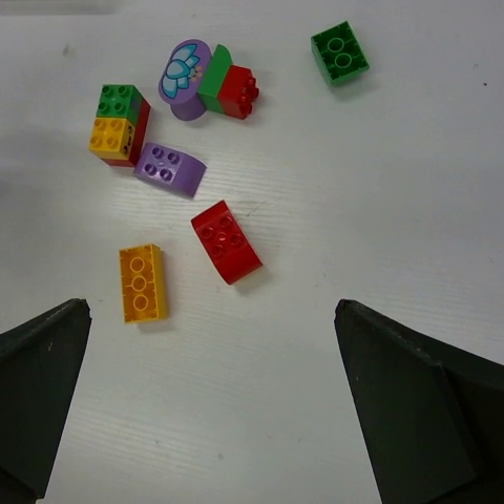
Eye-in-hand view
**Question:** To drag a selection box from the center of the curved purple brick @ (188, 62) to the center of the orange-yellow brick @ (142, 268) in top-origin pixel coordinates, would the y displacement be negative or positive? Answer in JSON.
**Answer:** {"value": "positive"}

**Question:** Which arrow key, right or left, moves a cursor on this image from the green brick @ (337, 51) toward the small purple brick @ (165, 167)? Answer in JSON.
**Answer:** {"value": "left"}

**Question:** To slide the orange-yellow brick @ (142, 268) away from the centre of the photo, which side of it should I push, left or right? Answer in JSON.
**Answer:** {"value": "right"}

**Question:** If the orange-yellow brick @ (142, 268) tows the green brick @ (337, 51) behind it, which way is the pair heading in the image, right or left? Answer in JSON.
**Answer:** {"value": "left"}

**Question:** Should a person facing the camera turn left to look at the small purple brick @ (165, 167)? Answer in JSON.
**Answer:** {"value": "no"}

